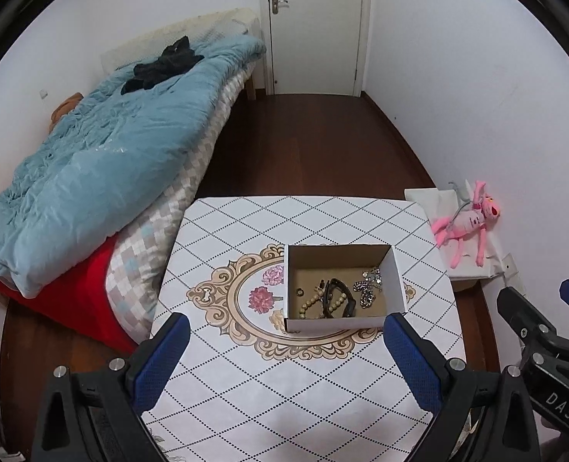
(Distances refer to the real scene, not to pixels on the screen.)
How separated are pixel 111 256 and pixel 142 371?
0.445 metres

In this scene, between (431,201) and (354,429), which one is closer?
(354,429)

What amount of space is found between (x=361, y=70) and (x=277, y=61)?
31.19 inches

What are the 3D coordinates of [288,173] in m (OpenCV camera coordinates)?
(0.024, -0.319, 1.274)

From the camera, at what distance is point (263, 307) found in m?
0.374

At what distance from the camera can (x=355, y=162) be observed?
1333 mm

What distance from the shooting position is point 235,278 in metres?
0.408

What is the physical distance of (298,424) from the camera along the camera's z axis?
256 mm

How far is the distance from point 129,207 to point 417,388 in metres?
0.524

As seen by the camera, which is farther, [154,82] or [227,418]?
[154,82]

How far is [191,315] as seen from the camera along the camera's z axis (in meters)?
0.363

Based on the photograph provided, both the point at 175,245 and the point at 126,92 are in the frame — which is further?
the point at 126,92

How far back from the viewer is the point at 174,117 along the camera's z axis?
0.546m

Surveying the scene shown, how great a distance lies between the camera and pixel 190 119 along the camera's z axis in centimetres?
58.4

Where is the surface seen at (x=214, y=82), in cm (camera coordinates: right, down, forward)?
(-29.7, -64.0, 83.3)

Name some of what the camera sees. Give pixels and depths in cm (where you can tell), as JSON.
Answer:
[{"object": "beige bead bracelet", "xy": [312, 301]}, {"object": "white diamond-patterned tablecloth", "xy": [283, 407], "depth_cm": 27.4}, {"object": "black band", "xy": [339, 301]}, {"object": "small open white cardboard box", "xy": [342, 323], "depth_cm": 30.8}]

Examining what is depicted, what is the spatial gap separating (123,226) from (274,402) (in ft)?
1.477

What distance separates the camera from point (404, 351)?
8.2 cm
